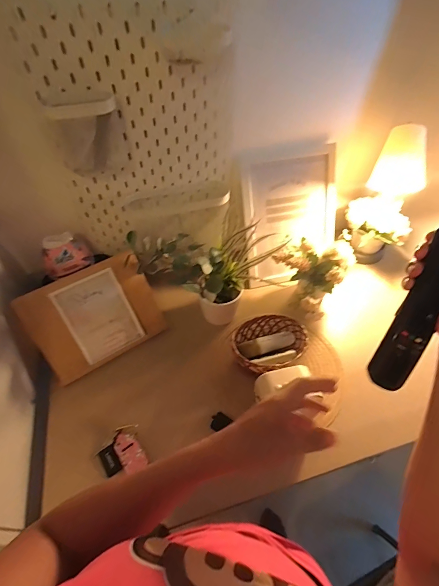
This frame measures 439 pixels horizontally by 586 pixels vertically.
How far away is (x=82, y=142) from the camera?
539mm

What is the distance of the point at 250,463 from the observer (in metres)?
0.307

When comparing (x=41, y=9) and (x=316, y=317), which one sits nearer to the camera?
(x=41, y=9)

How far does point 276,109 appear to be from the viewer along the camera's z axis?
61.7 centimetres

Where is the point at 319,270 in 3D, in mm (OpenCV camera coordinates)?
(224, -51, 687)

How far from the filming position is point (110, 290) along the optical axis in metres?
0.663

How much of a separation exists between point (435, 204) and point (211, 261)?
638 millimetres

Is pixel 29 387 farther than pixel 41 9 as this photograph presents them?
Yes

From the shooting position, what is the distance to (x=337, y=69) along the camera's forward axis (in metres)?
0.601

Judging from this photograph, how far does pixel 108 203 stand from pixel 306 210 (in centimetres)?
47.1

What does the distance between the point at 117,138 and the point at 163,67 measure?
141 millimetres

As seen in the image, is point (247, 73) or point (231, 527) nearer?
point (231, 527)

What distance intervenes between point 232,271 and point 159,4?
459mm

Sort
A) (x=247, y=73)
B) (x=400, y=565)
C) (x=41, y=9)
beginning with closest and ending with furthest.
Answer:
(x=400, y=565) < (x=41, y=9) < (x=247, y=73)

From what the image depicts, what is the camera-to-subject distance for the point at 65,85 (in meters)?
0.485

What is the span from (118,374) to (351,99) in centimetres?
77.8

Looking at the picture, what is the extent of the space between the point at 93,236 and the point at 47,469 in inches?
18.95

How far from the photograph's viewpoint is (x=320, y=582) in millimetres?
386

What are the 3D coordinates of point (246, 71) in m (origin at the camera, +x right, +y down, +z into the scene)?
(0.048, -0.392, 0.540)

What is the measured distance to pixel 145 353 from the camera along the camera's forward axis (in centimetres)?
69.5

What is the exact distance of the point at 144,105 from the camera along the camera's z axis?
1.768ft

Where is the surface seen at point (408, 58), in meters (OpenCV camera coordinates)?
(0.412, -0.509, 0.663)

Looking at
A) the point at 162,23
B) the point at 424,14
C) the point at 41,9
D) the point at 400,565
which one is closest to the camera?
the point at 400,565
